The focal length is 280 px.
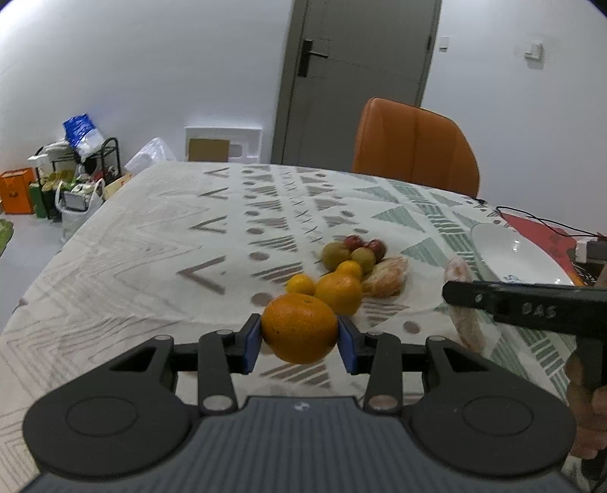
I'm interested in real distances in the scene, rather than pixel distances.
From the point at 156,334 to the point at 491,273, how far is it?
32.3cm

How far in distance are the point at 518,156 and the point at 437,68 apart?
85.6cm

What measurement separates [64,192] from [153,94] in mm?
776

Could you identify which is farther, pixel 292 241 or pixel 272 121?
pixel 272 121

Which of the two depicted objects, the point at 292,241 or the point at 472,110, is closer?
the point at 292,241

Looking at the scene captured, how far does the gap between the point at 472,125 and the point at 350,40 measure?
2.759ft

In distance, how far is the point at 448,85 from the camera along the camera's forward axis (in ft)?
4.062

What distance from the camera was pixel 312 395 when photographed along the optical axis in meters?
0.169

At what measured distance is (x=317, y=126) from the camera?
5.180 feet

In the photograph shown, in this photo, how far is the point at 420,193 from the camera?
50.8 centimetres

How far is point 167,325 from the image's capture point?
19.1 cm

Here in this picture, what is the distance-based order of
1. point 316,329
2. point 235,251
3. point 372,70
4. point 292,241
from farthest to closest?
1. point 372,70
2. point 292,241
3. point 235,251
4. point 316,329

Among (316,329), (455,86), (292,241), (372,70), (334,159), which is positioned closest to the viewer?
(316,329)

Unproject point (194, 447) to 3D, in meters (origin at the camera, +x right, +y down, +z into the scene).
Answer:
(-0.021, 0.039, 0.043)

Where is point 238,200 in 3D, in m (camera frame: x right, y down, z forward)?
(-0.083, -0.070, 0.365)

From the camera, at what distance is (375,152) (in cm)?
68.4

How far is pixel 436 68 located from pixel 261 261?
1788 mm

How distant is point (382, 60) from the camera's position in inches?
53.43

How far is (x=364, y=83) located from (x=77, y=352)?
1.779m

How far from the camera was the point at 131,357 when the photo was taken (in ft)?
0.248

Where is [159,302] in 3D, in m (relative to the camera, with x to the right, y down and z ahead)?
(-0.114, 0.039, 0.206)

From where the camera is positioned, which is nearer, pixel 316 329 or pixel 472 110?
pixel 316 329

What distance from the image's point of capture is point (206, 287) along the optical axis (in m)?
0.229
